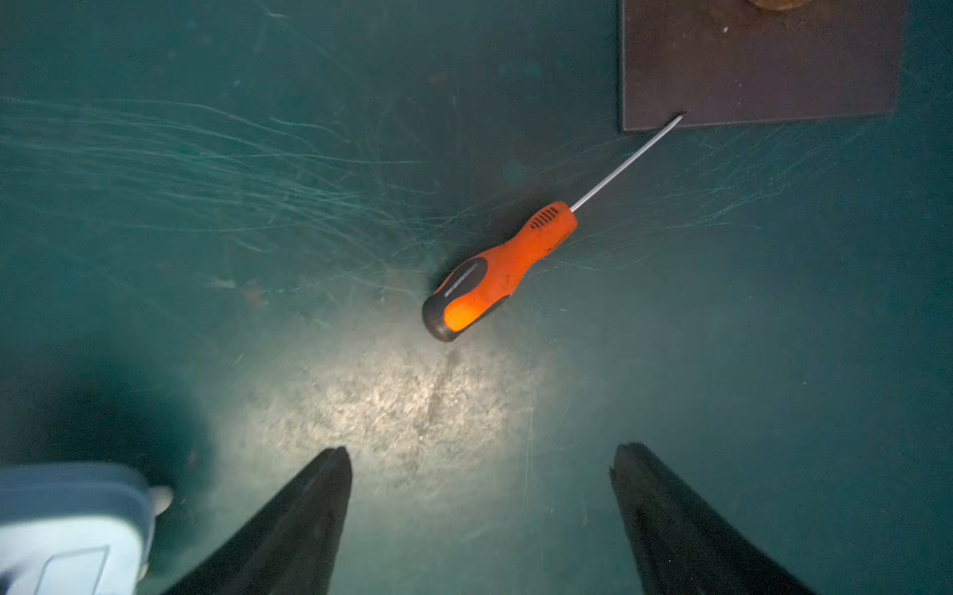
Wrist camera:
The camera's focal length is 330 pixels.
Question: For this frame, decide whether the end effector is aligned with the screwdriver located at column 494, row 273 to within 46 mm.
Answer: Yes

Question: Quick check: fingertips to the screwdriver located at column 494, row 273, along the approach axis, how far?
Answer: 0.080 m

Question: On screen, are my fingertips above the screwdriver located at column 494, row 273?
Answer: No

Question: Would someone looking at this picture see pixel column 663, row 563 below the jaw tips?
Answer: Yes

